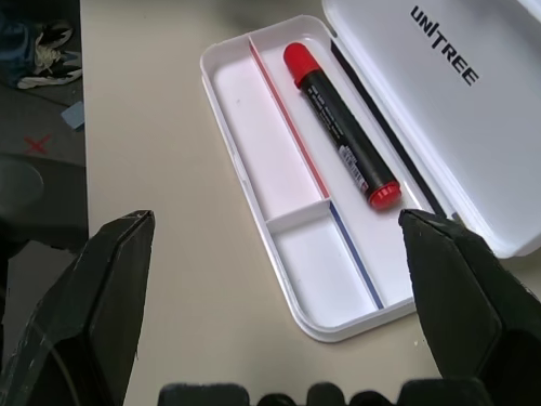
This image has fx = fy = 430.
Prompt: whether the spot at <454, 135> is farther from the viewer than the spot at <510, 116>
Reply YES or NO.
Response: YES

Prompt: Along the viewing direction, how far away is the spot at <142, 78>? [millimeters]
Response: 288

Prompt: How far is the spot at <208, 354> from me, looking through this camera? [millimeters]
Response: 196

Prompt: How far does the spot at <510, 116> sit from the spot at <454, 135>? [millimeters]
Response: 32

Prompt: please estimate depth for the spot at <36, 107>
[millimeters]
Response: 1312

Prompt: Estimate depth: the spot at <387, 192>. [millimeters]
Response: 215

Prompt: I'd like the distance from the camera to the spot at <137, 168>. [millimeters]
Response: 252

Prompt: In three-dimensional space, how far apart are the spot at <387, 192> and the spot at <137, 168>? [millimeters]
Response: 143

